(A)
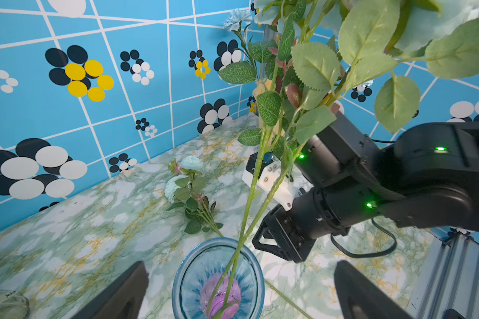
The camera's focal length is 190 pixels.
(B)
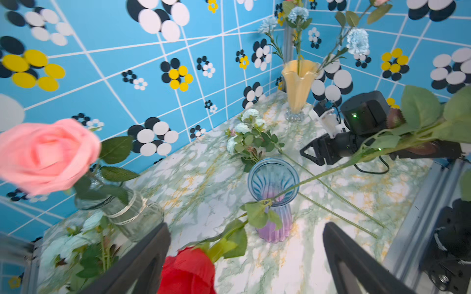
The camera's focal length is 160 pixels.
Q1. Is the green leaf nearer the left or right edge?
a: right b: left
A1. b

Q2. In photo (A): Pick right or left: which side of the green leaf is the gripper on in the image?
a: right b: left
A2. b

